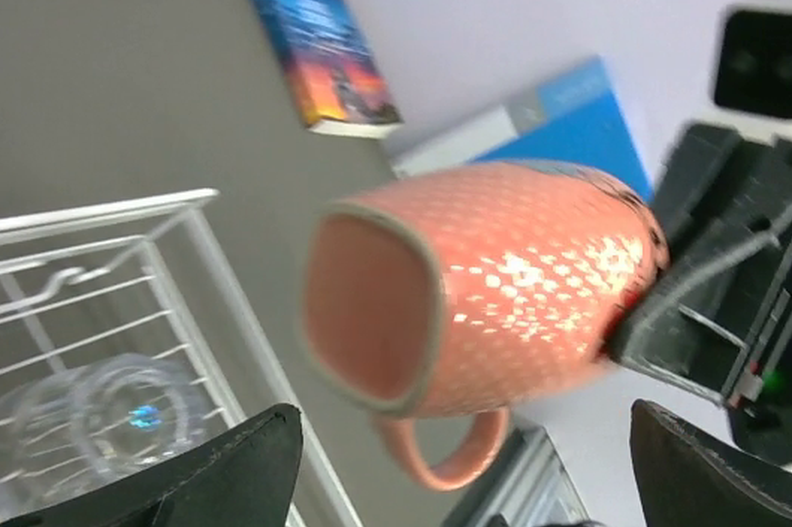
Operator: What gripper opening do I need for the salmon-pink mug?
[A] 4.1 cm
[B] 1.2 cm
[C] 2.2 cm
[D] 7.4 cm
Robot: [D] 7.4 cm
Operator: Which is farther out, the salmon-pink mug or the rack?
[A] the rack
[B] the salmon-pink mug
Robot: [A] the rack
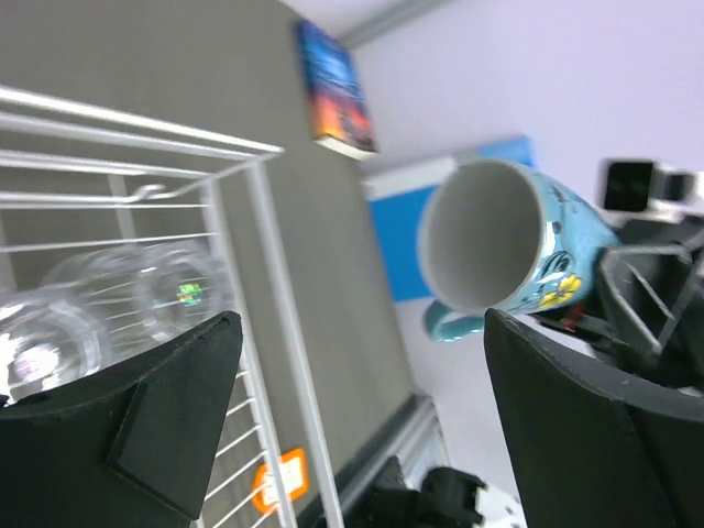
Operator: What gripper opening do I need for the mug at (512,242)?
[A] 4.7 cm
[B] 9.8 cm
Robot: [B] 9.8 cm
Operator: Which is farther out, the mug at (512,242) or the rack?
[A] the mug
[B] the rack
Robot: [B] the rack
